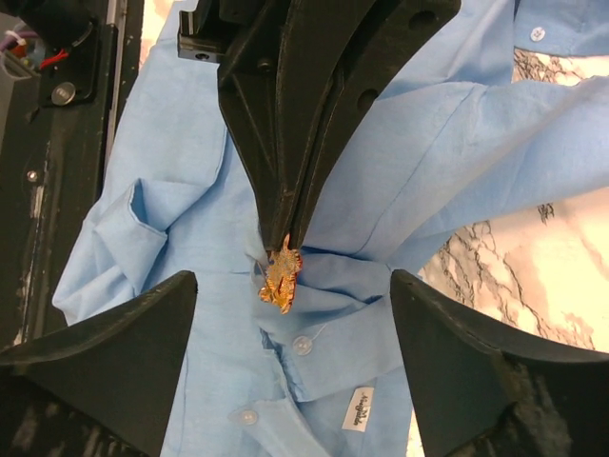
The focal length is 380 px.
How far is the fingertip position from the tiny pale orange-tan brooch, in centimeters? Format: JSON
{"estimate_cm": 2.4}
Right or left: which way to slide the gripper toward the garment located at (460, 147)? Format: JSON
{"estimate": "right"}
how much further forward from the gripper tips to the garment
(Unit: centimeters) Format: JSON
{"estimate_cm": 8.3}
